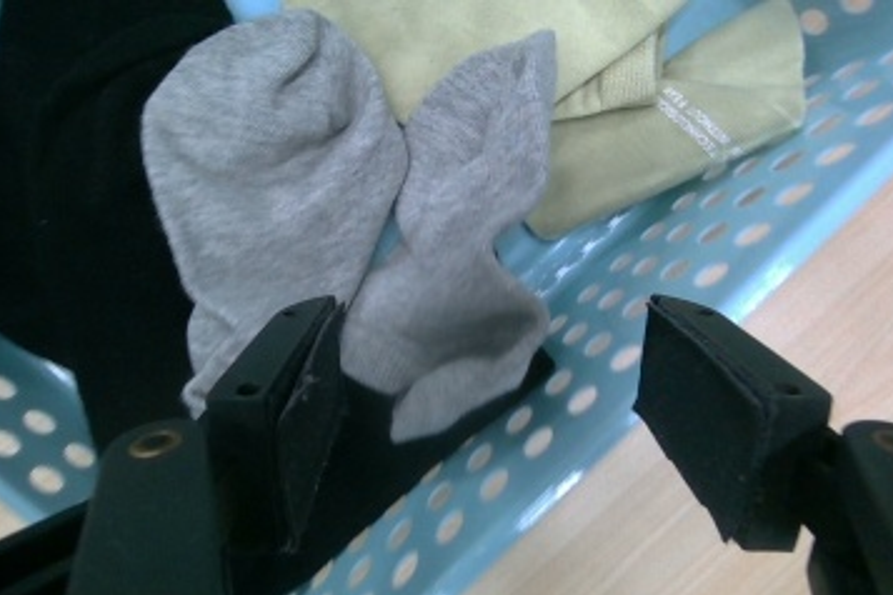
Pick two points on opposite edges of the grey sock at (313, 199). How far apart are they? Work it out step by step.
Actual size ≈ 6.7 cm
Edge pixels: (164, 226), (398, 185)
Size in pixels = √((398 − 164)² + (226 − 185)²) = 238 px
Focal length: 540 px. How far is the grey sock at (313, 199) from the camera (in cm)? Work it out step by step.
Distance = focal length × actual size ÷ size in pixels = 540 × 6.7 ÷ 238 = 15.2 cm
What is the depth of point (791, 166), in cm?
14.6
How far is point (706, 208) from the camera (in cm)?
16.3
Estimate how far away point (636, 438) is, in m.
0.213
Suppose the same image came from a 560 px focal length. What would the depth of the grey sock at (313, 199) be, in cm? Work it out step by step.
Distance = focal length × actual size ÷ size in pixels = 560 × 6.7 ÷ 238 = 15.8 cm
